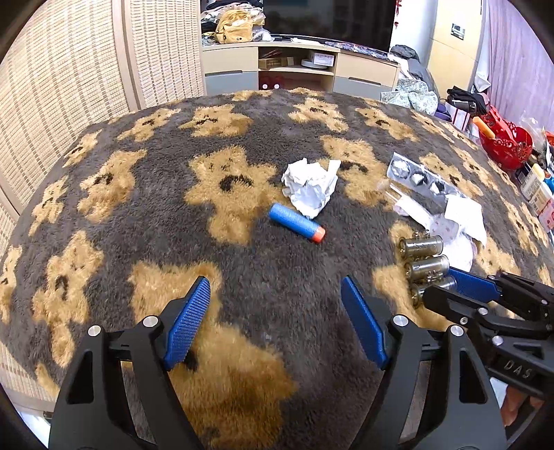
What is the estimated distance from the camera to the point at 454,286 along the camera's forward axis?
0.405 ft

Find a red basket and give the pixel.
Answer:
(506, 142)

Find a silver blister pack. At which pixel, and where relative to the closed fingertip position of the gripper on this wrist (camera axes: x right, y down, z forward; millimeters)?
(421,180), offset (163, -83, 68)

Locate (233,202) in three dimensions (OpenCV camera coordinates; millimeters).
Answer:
(-38, -18, 182)

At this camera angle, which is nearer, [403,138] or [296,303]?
[296,303]

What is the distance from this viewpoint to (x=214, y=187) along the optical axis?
0.19 metres

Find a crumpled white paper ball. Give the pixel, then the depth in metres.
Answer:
[310,189], 0.159 metres

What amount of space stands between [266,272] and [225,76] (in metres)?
1.45

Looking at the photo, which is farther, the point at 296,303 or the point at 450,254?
the point at 450,254

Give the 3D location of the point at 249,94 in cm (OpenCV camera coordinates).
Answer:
(-5.7, -25.8, 37.0)

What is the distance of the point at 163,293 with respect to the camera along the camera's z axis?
12.8 cm

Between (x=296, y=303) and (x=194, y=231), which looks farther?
(x=194, y=231)

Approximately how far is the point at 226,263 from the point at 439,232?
19.2cm

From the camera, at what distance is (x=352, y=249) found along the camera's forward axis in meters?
0.16

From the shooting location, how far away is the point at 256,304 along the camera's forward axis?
0.421 ft

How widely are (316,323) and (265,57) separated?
4.990ft

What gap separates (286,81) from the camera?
1.28 meters

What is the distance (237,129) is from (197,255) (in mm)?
194

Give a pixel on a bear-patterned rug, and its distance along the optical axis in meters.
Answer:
(173, 215), 0.172 meters

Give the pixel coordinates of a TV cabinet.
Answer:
(298, 69)

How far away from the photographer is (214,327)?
0.12 m

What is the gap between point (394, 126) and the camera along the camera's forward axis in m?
0.32

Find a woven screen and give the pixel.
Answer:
(69,87)
